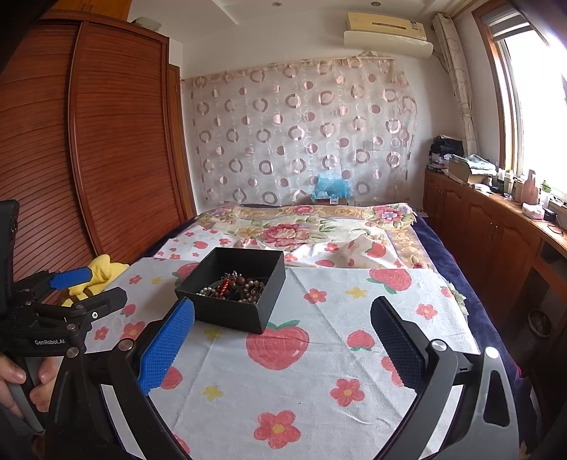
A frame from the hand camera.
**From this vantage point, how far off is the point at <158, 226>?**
About 115.2 centimeters

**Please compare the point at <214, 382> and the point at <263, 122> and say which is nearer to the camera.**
The point at <214, 382>

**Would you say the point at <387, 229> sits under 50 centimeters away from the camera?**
No

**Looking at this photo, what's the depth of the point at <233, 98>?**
About 181.6 centimeters

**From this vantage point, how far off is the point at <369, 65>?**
About 143.9 centimeters

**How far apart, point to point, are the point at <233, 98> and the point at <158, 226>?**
About 149.8 centimeters

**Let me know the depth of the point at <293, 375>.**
About 20.7 centimeters

